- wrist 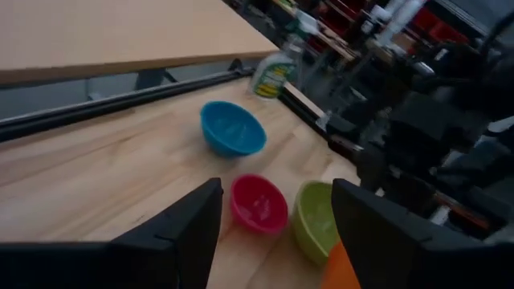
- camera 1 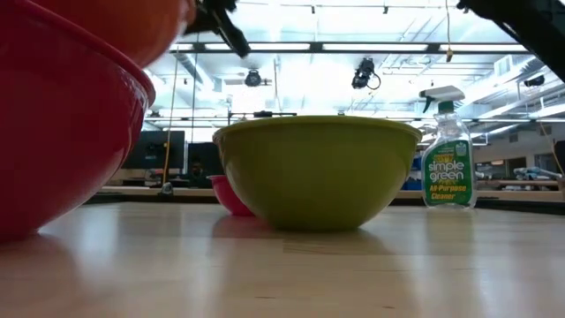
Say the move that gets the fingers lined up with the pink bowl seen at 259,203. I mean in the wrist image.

left by 1.1 cm; down by 21.4 cm

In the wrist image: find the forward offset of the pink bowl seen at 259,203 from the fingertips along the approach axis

33.3 cm

